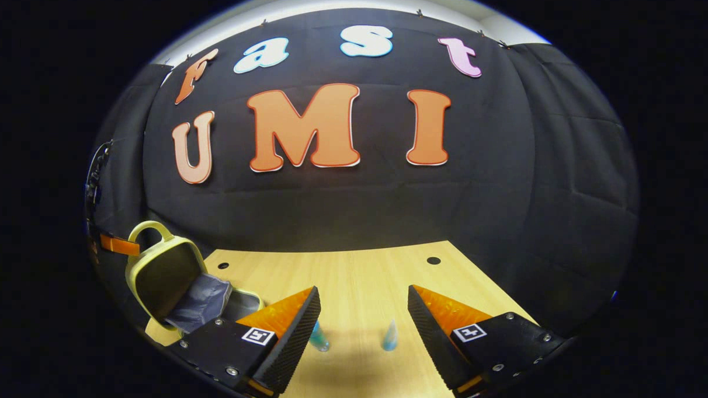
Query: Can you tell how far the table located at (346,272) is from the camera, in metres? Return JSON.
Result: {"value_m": 0.56}
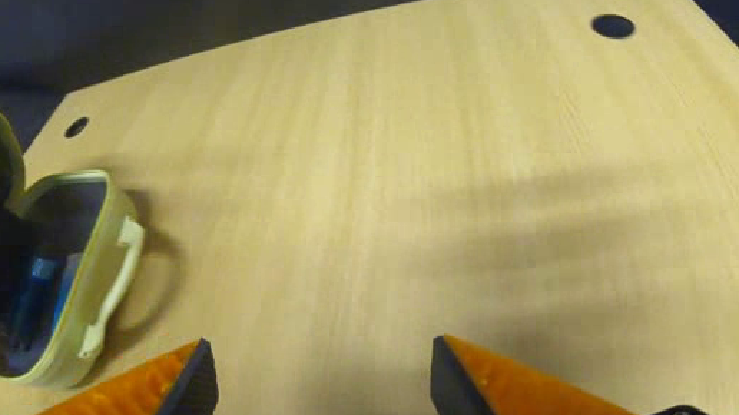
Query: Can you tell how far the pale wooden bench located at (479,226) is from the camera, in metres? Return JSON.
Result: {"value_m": 0.36}
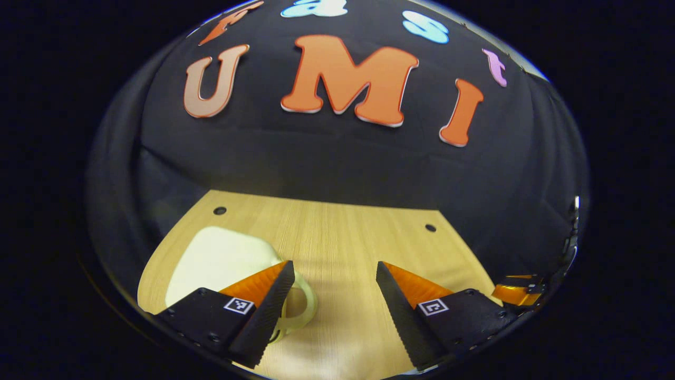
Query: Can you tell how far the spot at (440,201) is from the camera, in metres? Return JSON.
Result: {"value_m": 0.62}
